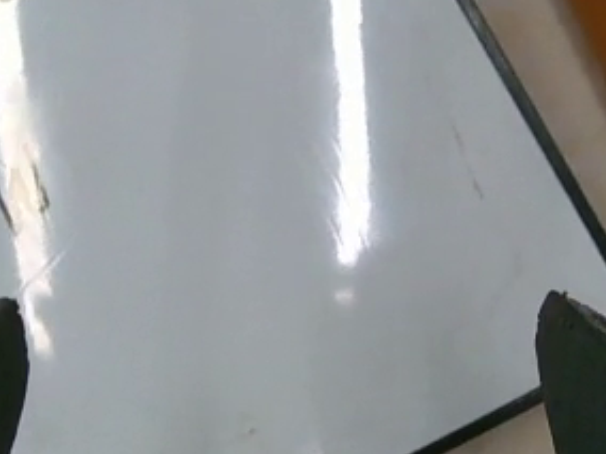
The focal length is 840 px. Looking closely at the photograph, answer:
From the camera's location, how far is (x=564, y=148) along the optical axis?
0.397 meters

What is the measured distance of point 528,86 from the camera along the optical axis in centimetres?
42.2

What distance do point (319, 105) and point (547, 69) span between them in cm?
15.7

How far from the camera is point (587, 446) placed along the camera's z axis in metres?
0.129

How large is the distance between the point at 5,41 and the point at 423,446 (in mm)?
231

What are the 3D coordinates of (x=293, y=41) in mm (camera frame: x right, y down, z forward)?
(-4, -73, 328)

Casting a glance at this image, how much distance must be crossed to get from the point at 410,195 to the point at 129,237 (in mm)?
111

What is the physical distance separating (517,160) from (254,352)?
0.410 ft

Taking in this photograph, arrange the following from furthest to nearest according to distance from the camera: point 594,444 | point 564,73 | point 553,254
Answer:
point 564,73 > point 553,254 > point 594,444

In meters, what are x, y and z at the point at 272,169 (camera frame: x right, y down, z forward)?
(-0.012, -0.023, 0.326)

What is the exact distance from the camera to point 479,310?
1.049 feet

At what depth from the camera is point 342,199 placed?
324 mm

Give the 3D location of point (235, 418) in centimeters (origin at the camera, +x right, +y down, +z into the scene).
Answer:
(-2.6, 7.4, 32.4)

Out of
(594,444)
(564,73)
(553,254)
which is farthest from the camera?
(564,73)

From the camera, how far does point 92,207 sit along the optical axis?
33.0 cm

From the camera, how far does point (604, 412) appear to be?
0.400ft

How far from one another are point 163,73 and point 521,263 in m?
0.158

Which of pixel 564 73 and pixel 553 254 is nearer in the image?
pixel 553 254

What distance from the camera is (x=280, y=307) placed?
1.062ft

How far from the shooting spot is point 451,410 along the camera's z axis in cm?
31.9

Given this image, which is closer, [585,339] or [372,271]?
[585,339]

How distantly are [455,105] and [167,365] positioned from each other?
5.91 inches

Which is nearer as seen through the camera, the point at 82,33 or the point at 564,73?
the point at 82,33
